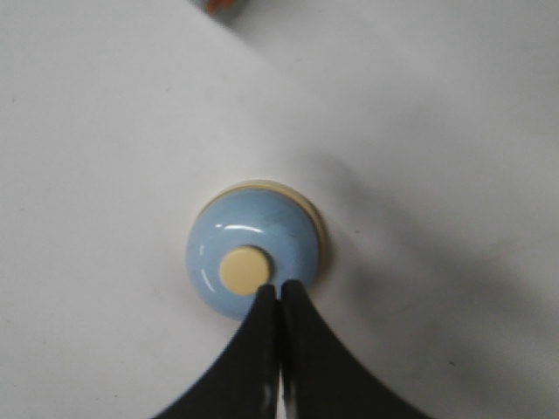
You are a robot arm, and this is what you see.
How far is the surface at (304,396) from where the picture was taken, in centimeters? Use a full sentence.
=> Measured from the camera, the surface at (304,396) is 6.7 centimeters away.
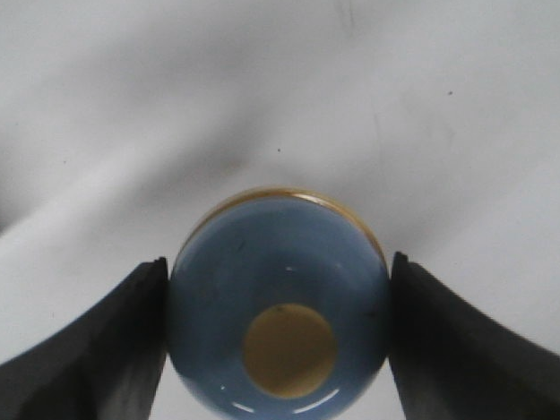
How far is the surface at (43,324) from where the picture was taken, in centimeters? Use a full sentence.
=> Measured from the camera, the surface at (43,324) is 18.0 centimeters away.
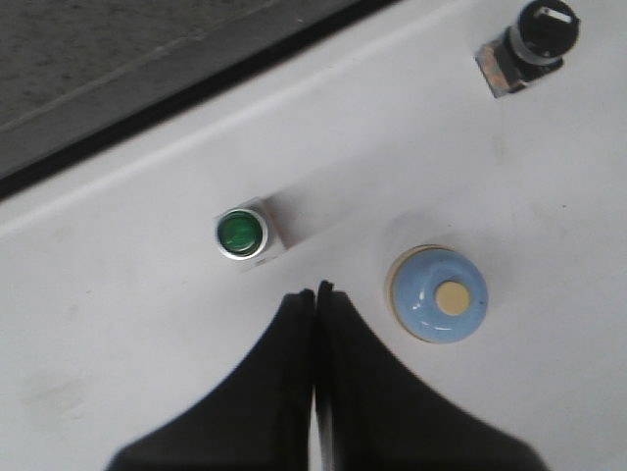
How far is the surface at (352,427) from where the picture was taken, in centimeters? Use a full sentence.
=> Measured from the camera, the surface at (352,427) is 6.4 centimeters away.
